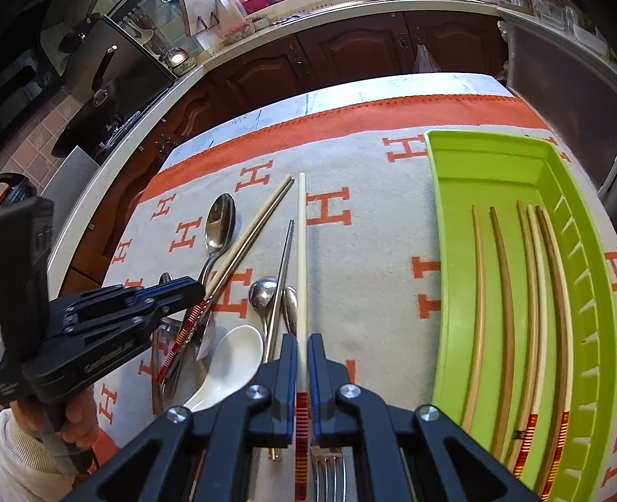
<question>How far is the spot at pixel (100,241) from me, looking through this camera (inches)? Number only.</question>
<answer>15.6</answer>
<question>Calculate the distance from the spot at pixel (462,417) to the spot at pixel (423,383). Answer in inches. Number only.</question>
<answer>1.3</answer>
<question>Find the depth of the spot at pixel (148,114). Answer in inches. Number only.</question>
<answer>19.7</answer>
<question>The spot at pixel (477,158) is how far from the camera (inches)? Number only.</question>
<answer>6.5</answer>
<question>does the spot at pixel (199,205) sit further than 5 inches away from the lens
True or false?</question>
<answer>True.</answer>
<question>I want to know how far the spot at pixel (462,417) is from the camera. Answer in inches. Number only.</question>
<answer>4.1</answer>
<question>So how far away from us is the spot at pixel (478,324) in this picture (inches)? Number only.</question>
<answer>5.0</answer>
